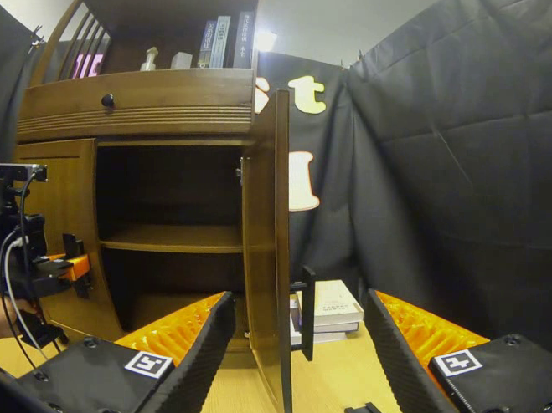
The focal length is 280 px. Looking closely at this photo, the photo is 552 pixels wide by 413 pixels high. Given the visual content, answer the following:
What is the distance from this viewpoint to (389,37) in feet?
3.070

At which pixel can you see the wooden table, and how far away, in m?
(332, 377), 0.493 m

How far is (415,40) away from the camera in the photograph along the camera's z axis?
2.501ft

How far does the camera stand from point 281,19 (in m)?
1.344

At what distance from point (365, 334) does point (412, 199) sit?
547 millimetres

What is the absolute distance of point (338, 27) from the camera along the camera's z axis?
138.7 cm

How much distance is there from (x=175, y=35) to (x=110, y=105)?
0.586m

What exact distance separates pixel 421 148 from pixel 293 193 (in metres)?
0.599

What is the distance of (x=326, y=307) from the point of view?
2.222 feet

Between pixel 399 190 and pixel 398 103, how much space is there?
401 mm

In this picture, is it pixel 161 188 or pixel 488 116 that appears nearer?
pixel 488 116

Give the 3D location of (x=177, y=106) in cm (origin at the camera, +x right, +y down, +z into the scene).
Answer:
(-18.6, -20.3, 43.8)

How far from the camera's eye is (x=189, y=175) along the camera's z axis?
846 millimetres

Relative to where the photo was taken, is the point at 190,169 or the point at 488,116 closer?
the point at 488,116

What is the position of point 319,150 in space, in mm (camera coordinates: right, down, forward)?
(210, -305, 1258)

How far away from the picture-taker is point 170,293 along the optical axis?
2.705 ft

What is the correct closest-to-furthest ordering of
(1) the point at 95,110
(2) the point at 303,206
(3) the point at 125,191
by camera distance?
(1) the point at 95,110 → (3) the point at 125,191 → (2) the point at 303,206

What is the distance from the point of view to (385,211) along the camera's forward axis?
1.031m
